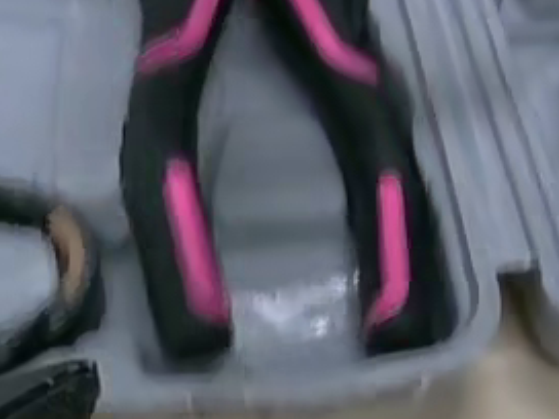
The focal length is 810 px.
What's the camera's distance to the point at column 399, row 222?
0.147 m from the camera.

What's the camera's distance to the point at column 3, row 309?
0.148 m from the camera.

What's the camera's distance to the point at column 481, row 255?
0.143 m from the camera.

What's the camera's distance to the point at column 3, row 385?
0.087 m from the camera.

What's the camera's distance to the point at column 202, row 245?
0.145 m from the camera.

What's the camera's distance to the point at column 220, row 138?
0.172 m from the camera.

